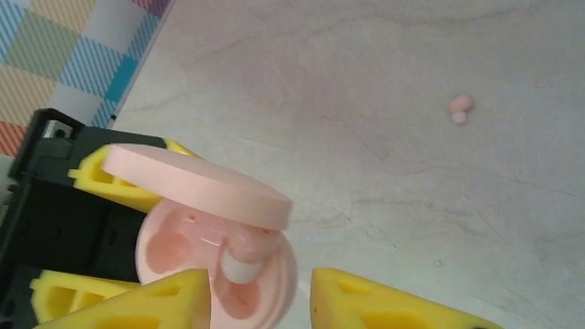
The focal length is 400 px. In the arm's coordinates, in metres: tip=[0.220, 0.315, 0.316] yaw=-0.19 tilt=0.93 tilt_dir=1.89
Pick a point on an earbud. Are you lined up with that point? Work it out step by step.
Earbud: at (244, 262)
Going straight down, the gripper lands at: (459, 275)
Offset right in the image ≈ -0.013 m
Offset up in the image ≈ 0.007 m
Image right, in the arm's axes = (cos(yaw), sin(yaw)) = (cos(-0.19), sin(-0.19)) = (0.982, -0.189)
Image up, in the arm's axes = (-sin(yaw), cos(yaw)) = (0.189, 0.982)
Move = offset right × image right + offset up × image up = -0.013 × (0.982, -0.189) + 0.007 × (0.189, 0.982) = (-0.011, 0.009) m
New position = tip + move = (0.220, 0.315) + (-0.011, 0.009) = (0.209, 0.324) m
Distance to move = √((-0.011)² + 0.009²) = 0.014 m
Lined up (within 0.02 m)? 0.014 < 0.02, so yes
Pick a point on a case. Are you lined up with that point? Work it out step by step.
Case: at (198, 182)
Going straight down, the gripper lands at: (459, 275)
Offset right in the image ≈ -0.009 m
Offset up in the image ≈ 0.025 m
Image right, in the arm's axes = (cos(yaw), sin(yaw)) = (cos(-0.19), sin(-0.19)) = (0.982, -0.189)
Image up, in the arm's axes = (-sin(yaw), cos(yaw)) = (0.189, 0.982)
Move = offset right × image right + offset up × image up = -0.009 × (0.982, -0.189) + 0.025 × (0.189, 0.982) = (-0.004, 0.026) m
New position = tip + move = (0.220, 0.315) + (-0.004, 0.026) = (0.216, 0.341) m
Distance to move = √((-0.004)² + 0.026²) = 0.026 m
Lined up (within 0.02 m)? 0.026 ≥ 0.02, so no
